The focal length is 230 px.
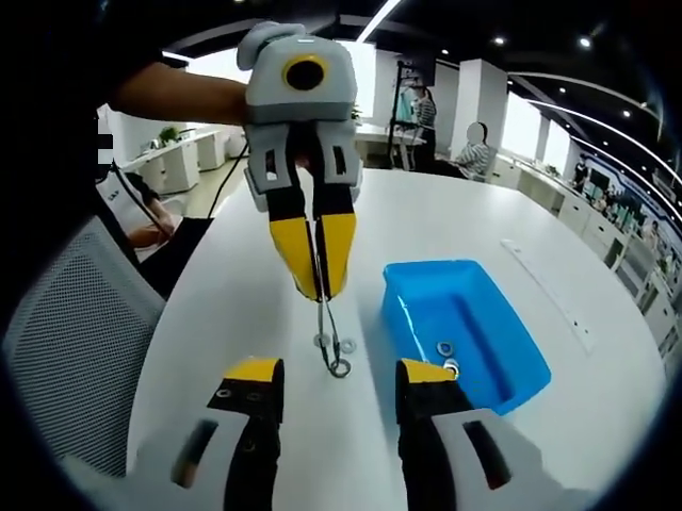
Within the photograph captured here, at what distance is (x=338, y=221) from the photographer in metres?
0.128

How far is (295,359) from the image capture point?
18.8 cm

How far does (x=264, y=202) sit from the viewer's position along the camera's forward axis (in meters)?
0.128

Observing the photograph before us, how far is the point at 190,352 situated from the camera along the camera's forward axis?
17.4 cm

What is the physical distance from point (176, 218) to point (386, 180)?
86.0cm

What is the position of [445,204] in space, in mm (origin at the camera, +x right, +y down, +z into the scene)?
(259, -138, 508)

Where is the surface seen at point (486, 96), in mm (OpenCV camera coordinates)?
(2538, -2884, 2538)

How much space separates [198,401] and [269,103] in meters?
0.240

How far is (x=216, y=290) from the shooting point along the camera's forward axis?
247 millimetres

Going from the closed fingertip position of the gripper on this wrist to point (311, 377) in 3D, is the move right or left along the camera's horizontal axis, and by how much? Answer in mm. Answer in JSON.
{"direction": "left", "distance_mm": 30}

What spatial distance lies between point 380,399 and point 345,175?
6.92 inches

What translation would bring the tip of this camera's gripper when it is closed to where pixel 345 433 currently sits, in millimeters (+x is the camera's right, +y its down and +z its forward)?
(-1, 72, 10)

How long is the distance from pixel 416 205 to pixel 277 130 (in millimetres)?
406

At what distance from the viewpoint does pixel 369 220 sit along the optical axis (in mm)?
406

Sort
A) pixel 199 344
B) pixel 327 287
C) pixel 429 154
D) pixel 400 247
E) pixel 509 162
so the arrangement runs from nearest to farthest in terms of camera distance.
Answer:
pixel 327 287, pixel 199 344, pixel 400 247, pixel 429 154, pixel 509 162

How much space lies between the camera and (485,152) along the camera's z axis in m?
1.685

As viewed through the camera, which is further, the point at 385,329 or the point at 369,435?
the point at 385,329

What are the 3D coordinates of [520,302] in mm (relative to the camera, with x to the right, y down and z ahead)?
(262, 63, 250)

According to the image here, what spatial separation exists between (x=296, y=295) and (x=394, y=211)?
0.290m

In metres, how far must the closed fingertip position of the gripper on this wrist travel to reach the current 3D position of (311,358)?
0.077

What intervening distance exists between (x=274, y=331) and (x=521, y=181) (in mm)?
3248

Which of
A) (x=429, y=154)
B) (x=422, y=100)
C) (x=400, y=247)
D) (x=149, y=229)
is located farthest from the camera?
(x=429, y=154)

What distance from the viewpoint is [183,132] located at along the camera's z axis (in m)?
2.747

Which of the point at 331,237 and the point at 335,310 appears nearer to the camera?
the point at 331,237

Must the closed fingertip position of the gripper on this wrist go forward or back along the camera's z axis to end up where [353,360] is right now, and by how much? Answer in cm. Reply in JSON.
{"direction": "forward", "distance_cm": 6.6}

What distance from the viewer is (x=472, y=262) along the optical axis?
0.233 meters

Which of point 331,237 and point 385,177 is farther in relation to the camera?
point 385,177
